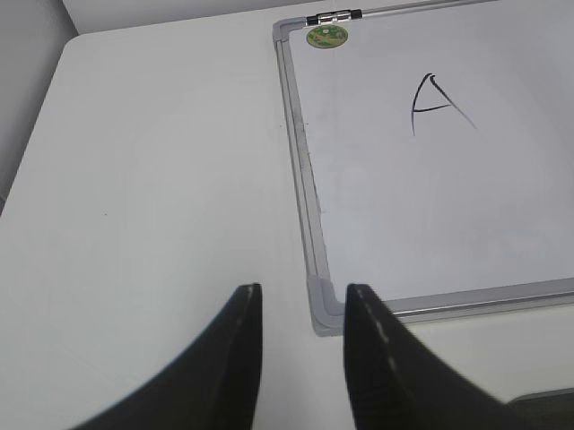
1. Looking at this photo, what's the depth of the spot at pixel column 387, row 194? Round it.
42 centimetres.
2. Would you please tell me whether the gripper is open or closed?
The gripper is open, with a clear gap between its two dark fingers.
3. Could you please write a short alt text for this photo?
A whiteboard with a grey frame and a few black marker strokes lies on a white table in front of a robot gripper.
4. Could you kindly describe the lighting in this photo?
Bright and fairly even.
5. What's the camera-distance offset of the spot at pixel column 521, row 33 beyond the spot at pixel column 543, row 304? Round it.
22 centimetres.
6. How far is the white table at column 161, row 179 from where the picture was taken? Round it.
47 centimetres.
